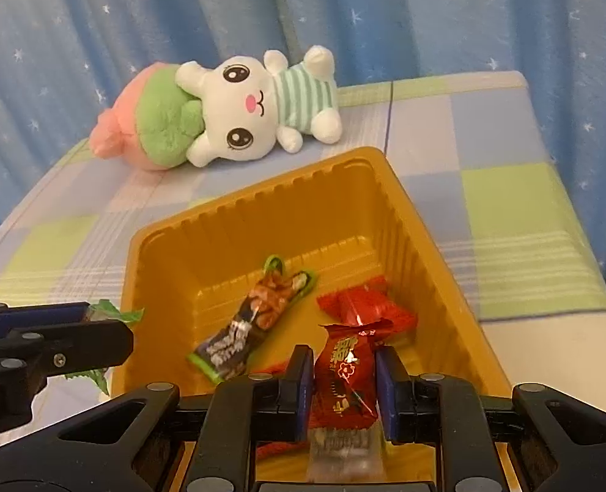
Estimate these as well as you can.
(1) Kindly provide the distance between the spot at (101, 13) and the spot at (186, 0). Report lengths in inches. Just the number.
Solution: 6.1
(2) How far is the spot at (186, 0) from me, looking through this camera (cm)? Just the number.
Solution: 70.5
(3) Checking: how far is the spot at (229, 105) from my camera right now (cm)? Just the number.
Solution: 48.6
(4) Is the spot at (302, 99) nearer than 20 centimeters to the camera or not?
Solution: no
